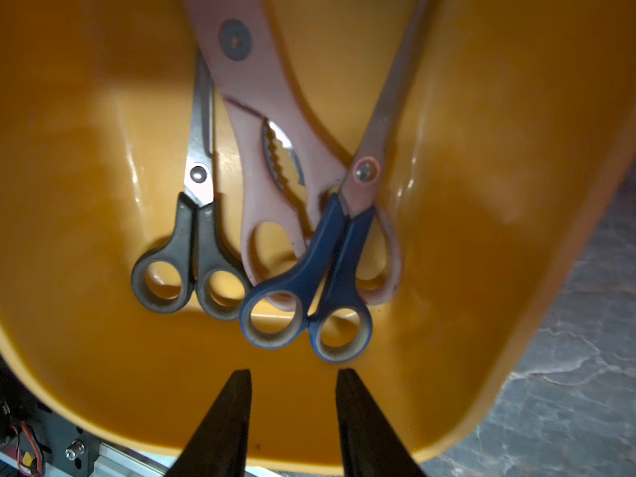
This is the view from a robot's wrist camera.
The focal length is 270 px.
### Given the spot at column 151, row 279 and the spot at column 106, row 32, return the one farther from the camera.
The spot at column 151, row 279.

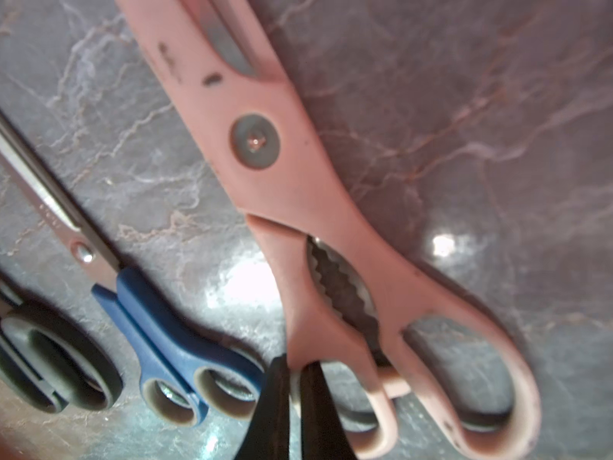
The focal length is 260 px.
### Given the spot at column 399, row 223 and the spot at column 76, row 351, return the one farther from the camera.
The spot at column 76, row 351.

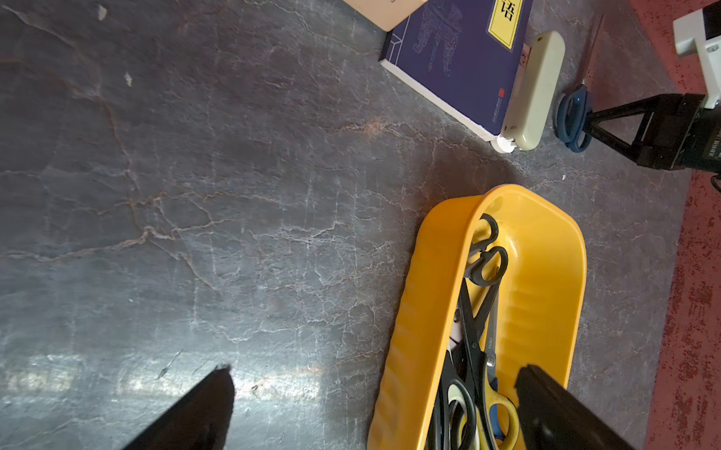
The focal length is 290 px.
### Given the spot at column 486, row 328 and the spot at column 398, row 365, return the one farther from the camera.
The spot at column 486, row 328.

